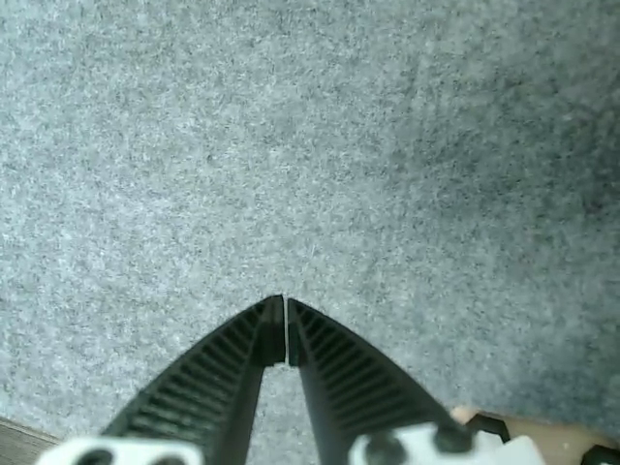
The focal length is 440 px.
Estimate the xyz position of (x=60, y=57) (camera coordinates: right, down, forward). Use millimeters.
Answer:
(-133, -94, 235)

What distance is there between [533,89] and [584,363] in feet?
0.415

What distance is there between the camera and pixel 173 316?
24.4 centimetres

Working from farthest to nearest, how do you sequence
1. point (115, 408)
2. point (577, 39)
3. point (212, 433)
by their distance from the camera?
1. point (115, 408)
2. point (577, 39)
3. point (212, 433)

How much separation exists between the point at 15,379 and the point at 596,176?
1.106ft

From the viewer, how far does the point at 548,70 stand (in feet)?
0.618

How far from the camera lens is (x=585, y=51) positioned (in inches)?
7.27

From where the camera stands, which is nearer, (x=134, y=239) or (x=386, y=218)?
(x=386, y=218)

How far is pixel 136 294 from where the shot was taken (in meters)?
0.246

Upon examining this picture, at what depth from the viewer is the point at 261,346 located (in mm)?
117

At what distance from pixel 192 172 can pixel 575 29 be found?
0.614 ft

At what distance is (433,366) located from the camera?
214 mm

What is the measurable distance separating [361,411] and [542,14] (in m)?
0.185

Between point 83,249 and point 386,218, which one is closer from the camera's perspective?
point 386,218

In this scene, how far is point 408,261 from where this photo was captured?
0.212m

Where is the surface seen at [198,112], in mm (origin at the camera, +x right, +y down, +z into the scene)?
(-56, -62, 224)

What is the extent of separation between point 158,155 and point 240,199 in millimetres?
50

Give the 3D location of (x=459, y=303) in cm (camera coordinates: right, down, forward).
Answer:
(7.2, 3.4, 20.9)

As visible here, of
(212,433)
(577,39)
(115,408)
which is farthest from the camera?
(115,408)

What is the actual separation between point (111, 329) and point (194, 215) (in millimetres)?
86

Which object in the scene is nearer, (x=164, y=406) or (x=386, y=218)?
(x=164, y=406)

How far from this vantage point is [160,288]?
0.796 ft

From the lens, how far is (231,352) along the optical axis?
0.105m
